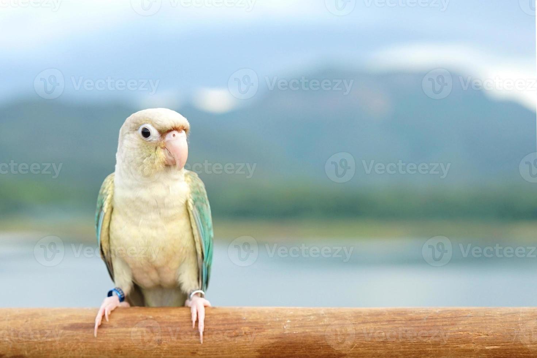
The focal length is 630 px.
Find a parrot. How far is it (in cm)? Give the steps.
Location: (155, 219)
Edges: (150, 109), (158, 306)
Span in the image = sqrt((158 - 150)**2 + (306 - 109)**2) = 197 px
Actual span ~ 14.5 cm
Depth = focal length * actual span / span in the image = 630 * 14.5 / 197 = 46.4 cm
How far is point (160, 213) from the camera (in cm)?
45.8
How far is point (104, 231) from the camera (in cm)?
47.7
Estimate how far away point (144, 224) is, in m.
0.456
